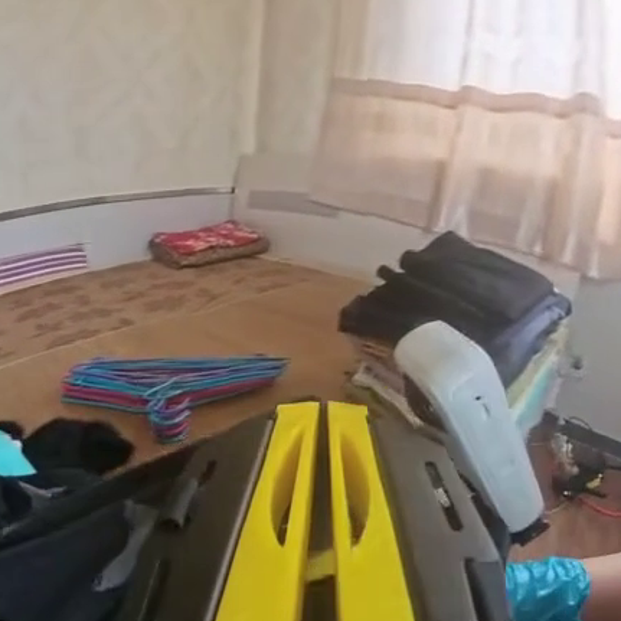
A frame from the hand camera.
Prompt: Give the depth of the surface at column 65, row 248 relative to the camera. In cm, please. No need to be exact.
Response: 201 centimeters

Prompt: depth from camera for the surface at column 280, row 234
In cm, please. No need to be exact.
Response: 252 centimeters

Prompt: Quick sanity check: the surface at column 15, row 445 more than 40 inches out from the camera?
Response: no

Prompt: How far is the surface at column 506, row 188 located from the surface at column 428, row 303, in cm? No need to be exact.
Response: 127 centimeters

